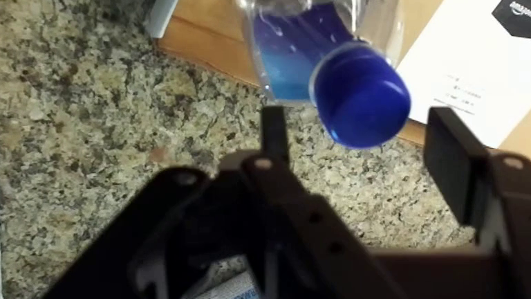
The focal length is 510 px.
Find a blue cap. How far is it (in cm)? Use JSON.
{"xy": [358, 93], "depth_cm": 15.9}
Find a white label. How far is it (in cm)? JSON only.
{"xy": [509, 30], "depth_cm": 34.3}
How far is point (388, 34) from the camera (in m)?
0.207
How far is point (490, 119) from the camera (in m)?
0.385
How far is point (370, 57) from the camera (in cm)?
16.7
